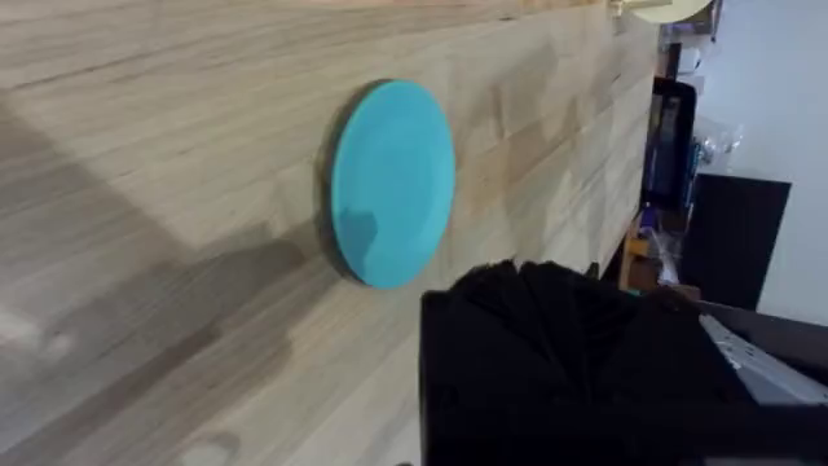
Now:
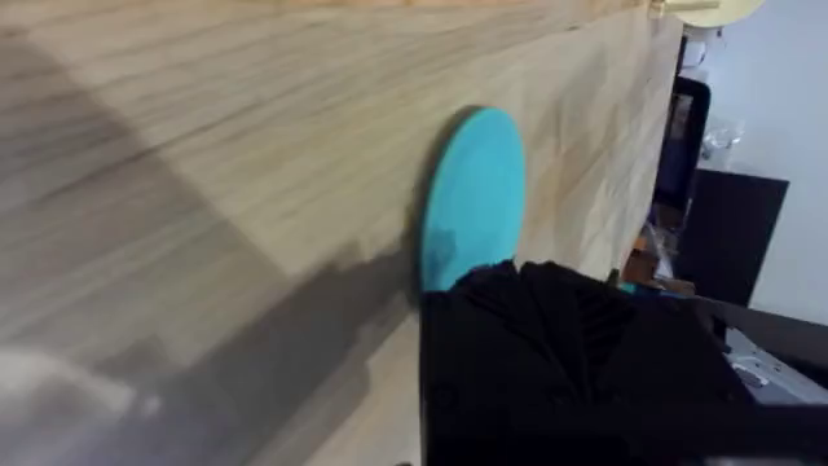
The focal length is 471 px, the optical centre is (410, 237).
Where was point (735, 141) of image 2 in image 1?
[735, 145]
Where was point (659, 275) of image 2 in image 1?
[663, 280]
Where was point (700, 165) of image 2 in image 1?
[700, 169]
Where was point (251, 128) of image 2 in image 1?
[139, 74]
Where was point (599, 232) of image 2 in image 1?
[569, 222]
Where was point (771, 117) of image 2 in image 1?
[770, 119]
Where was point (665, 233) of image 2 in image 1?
[668, 238]
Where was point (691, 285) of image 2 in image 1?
[697, 290]
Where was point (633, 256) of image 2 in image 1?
[634, 261]
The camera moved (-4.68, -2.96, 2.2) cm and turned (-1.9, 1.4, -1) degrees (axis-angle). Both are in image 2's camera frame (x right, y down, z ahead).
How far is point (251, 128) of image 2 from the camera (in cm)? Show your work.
Match in image 1: (139, 74)
Lens distortion: small
With the camera's turn undone = (139, 74) rotated by (1.9, -1.4, 1) degrees = (123, 49)
Disparity in x = 123 - 251 = -128 px
Pixels from centre = 123 - 410 = -287 px
Depth = (focal length * move right - pixels from centre * move ahead) / disparity = (471 * (-4.68) - (-287) * 2.2) / (-128) = (-2204.28 - (-631.4)) / (-128) = -1572.88 / (-128) = 12.3 cm
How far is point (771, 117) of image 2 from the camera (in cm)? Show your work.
Match in image 1: (770, 119)
Lens distortion: small
With the camera's turn undone = (770, 119) rotated by (1.9, -1.4, 1) degrees = (757, 111)
Disparity in x = 757 - 771 = -14 px
Pixels from centre = 757 - 410 = 347 px
Depth = (focal length * move right - pixels from centre * move ahead) / disparity = (471 * (-4.68) - 347 * 2.2) / (-14) = (-2204.28 - 763.4) / (-14) = -2967.68 / (-14) = 212.0 cm
